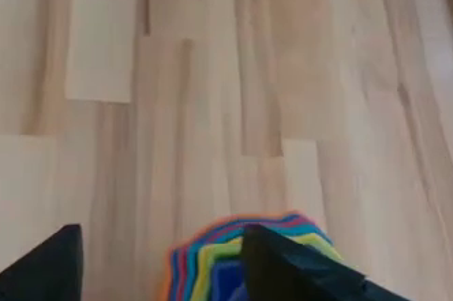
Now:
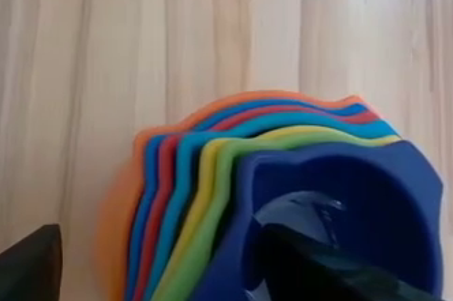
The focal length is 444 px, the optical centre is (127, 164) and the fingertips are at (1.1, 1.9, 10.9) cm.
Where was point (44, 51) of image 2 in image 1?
[156, 207]
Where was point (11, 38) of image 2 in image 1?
[138, 199]
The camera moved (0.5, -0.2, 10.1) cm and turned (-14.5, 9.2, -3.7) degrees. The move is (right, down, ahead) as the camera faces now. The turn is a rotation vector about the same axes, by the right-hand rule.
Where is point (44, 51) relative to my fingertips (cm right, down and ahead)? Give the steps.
Match in image 1: (156, 207)
Lens distortion: small
With the camera's turn undone = (156, 207) rotated by (14.5, -9.2, 3.7) degrees = (85, 93)
Disparity in y = 93 − 51 = 42 px
Pixels from centre = 93 − 164 = -71 px
Depth = (focal length × move down − pixels from centre × move ahead) ÷ disparity = (444 × (-0.2) − (-71) × 10.1) ÷ 42 = (-88.8 − (-717.1)) ÷ 42 = 628.3 ÷ 42 = 15.0 cm
Right of the camera = (x − centre x) × depth ÷ focal length = (44 − 127) × 15.0 ÷ 444 = -2.8 cm
Down from the camera = (y − centre y) × depth ÷ focal length = (51 − 164) × 15.0 ÷ 444 = -3.8 cm
Offset = (right, down, depth) − fingertips = (-2.8, -3.8, 15.0) − (1.1, 1.9, 10.9) = (-3.9, -5.7, 4.1) cm
Would closing now pinch that exact spot? no
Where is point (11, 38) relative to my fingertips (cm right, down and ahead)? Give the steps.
Match in image 1: (138, 199)
Lens distortion: small
With the camera's turn undone = (138, 199) rotated by (14.5, -9.2, 3.7) degrees = (67, 84)
Disparity in x = 67 − 11 = 56 px
Pixels from centre = 67 − 127 = -60 px
Depth = (focal length × move right − pixels from centre × move ahead) ÷ disparity = (444 × 0.5 − (-60) × 10.1) ÷ 56 = (222 − (-606)) ÷ 56 = 828 ÷ 56 = 14.8 cm
Right of the camera = (x − centre x) × depth ÷ focal length = (11 − 127) × 14.8 ÷ 444 = -3.9 cm
Down from the camera = (y − centre y) × depth ÷ focal length = (38 − 164) × 14.8 ÷ 444 = -4.2 cm
Offset = (right, down, depth) − fingertips = (-3.9, -4.2, 14.8) − (1.1, 1.9, 10.9) = (-5.0, -6.1, 3.9) cm
Would closing now pinch that exact spot? no
